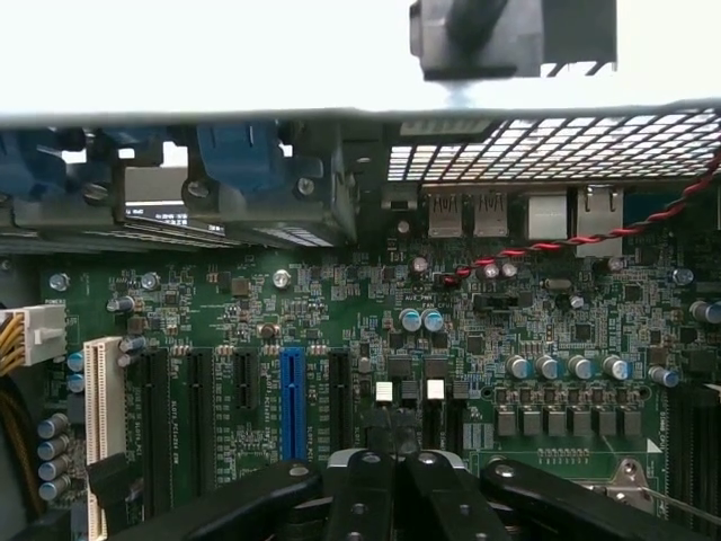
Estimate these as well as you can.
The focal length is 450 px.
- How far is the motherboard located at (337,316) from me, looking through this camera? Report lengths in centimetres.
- 19 centimeters.
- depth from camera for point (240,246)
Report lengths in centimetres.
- 19 centimeters.
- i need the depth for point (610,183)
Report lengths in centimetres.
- 15 centimeters.
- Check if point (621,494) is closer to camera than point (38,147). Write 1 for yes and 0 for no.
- 0
